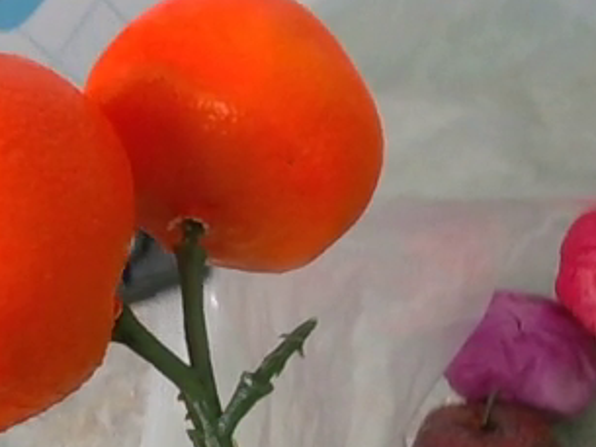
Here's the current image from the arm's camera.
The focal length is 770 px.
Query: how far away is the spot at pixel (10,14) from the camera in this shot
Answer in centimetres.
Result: 64.8
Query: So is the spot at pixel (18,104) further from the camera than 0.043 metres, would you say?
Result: yes
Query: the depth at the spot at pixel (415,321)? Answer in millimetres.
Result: 485
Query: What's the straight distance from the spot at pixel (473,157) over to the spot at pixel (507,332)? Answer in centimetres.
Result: 18.5
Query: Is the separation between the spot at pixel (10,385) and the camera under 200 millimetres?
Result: yes
